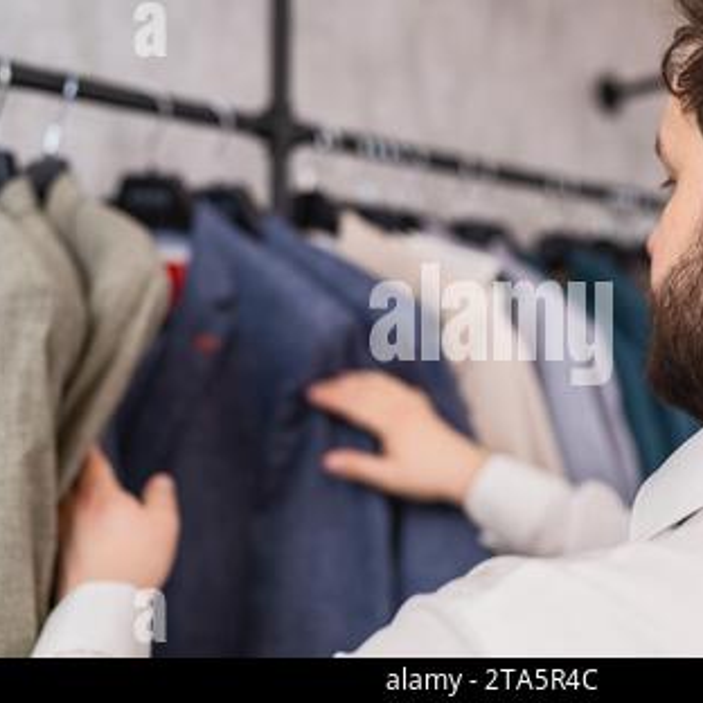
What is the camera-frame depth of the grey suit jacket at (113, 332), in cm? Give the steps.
Opposite edges: (53, 183), (67, 487)
Real size across the view ≈ 18.0 cm
Apparent size = √((67 - 53)² + (487 - 183)²) = 304 px
Focal length ≈ 1150 px
Distance from the camera = focal length × real size / apparent size = 1150 × 18.0 / 304 = 68.1 cm
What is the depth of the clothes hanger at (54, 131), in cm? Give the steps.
Opposite edges: (80, 81), (32, 187)
Real size across the view ≈ 7.9 cm
Apparent size = √((80 - 32)² + (187 - 81)²) = 116 px
Distance from the camera = focal length × real size / apparent size = 1150 × 7.9 / 116 = 78.3 cm
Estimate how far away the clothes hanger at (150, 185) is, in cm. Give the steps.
Opposite edges: (169, 98), (121, 210)
Real size across the view ≈ 9.6 cm
Apparent size = √((169 - 121)² + (210 - 98)²) = 122 px
Distance from the camera = focal length × real size / apparent size = 1150 × 9.6 / 122 = 90.5 cm
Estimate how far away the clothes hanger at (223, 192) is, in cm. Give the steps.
Opposite edges: (232, 110), (257, 238)
Real size across the view ≈ 10.7 cm
Apparent size = √((257 - 232)² + (238 - 110)²) = 130 px
Distance from the camera = focal length × real size / apparent size = 1150 × 10.7 / 130 = 94.7 cm
